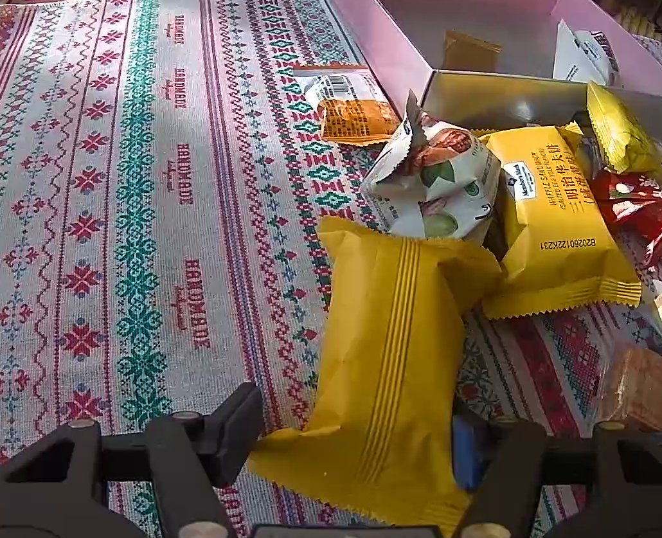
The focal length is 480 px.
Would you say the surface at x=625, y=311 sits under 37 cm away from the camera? yes
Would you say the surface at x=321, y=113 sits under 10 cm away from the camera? no
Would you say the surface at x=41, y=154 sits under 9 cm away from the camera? no
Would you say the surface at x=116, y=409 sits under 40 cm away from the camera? yes
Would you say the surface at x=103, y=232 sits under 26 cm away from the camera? yes
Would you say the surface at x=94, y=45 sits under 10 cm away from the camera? no
